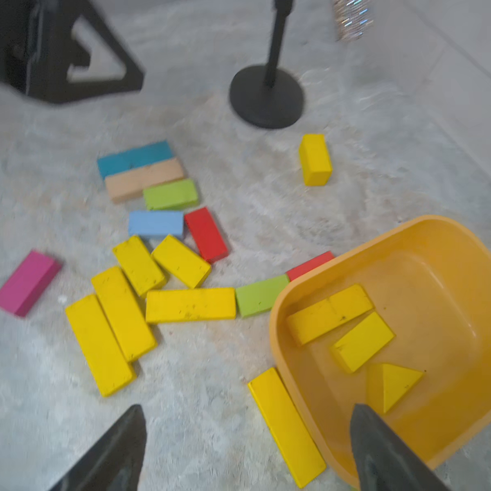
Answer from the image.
- In terms of distance to the camera, which is greater: the yellow bar at (134, 336) or the orange tub at (462, 318)?
- The orange tub.
- Estimate the actual length of the yellow bar at (134, 336).
- 93 millimeters.
- Estimate the actual length of the yellow building block at (113, 370).
- 93 millimeters.
- What's the depth of the yellow building block at (113, 370) in this frame?
- 257 millimeters.
